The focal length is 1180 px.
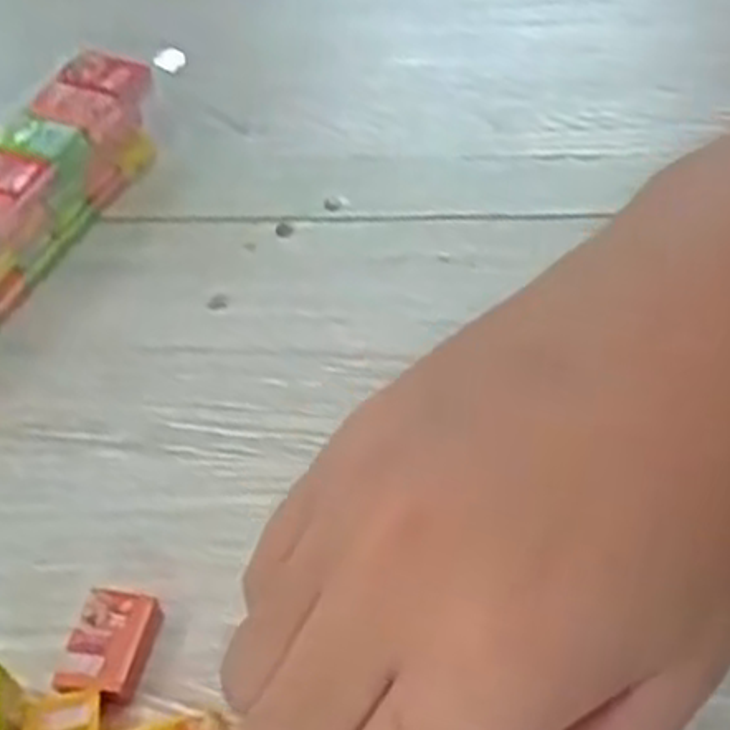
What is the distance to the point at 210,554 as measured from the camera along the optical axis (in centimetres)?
30.2

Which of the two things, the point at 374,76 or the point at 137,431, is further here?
the point at 374,76

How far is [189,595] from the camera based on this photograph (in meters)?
0.294

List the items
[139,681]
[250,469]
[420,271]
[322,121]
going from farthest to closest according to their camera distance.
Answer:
[322,121], [420,271], [250,469], [139,681]

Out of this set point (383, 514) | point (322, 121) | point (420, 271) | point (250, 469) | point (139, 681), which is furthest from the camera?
point (322, 121)

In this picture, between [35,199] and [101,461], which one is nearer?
[101,461]

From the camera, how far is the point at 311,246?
37.9 centimetres

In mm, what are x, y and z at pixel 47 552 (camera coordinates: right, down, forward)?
(-80, 48, 311)

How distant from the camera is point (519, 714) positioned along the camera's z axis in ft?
0.589

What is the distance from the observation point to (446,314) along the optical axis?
34.7 centimetres

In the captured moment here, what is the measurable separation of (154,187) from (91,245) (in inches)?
1.18

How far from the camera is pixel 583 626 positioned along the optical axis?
0.181 m

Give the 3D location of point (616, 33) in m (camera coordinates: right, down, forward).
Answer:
(0.093, -0.121, 0.440)

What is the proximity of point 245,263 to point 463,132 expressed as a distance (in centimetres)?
9.2

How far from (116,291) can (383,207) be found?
87mm

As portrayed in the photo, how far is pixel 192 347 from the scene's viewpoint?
0.357 meters

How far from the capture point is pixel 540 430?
0.198 meters

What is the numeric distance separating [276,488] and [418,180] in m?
0.128

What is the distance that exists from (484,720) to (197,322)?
0.208 metres

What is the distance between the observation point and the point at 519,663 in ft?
0.588

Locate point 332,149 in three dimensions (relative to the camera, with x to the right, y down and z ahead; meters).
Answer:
(-0.010, -0.073, 0.416)

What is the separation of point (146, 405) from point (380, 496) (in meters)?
0.151
